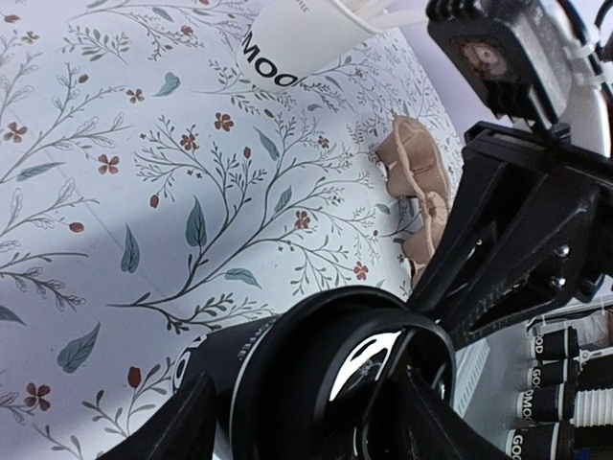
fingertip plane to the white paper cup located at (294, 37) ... 18.5 cm
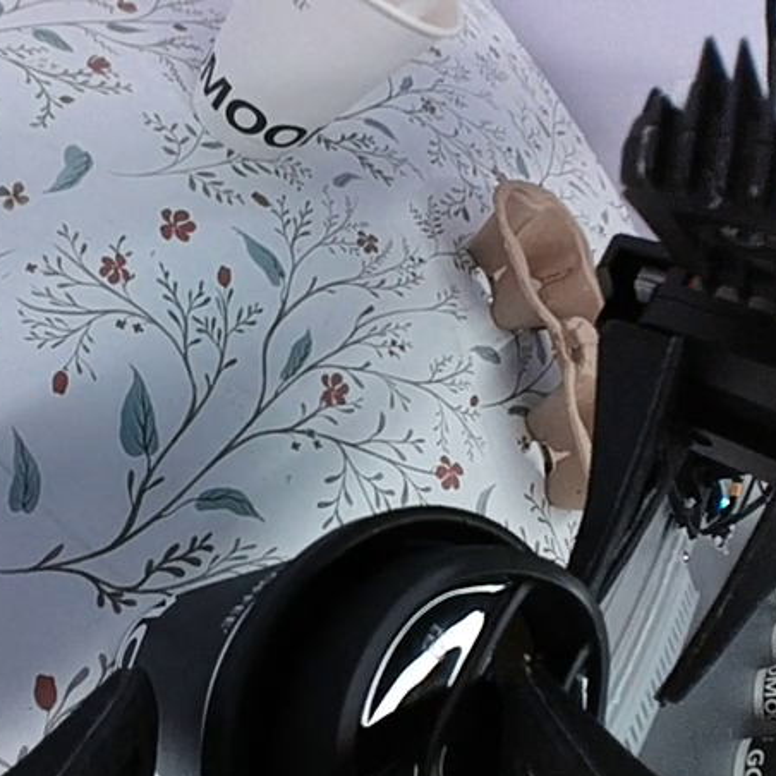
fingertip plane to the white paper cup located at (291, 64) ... 17.9 cm
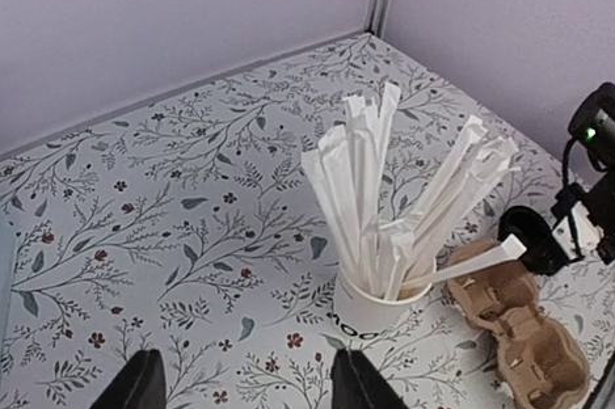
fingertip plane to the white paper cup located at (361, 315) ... 19.9 cm
